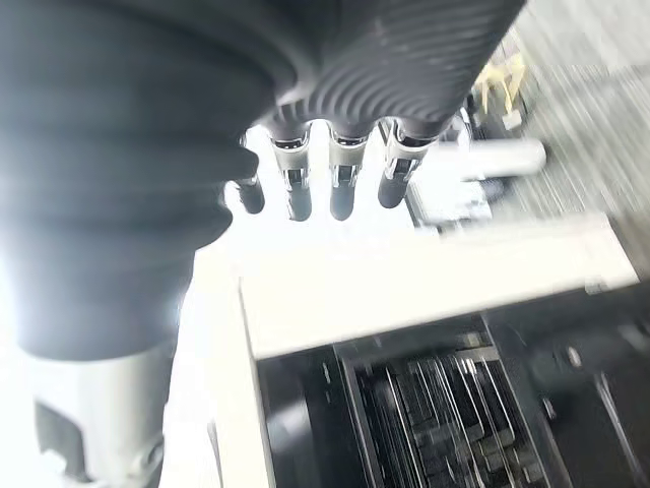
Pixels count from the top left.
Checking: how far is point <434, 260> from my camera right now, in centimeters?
49.4 centimeters

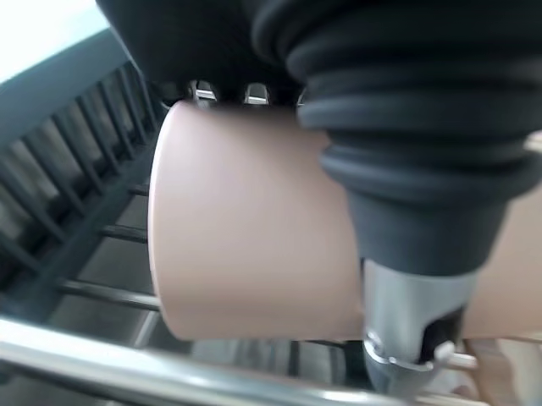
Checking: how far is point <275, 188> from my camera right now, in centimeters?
7.7 centimeters

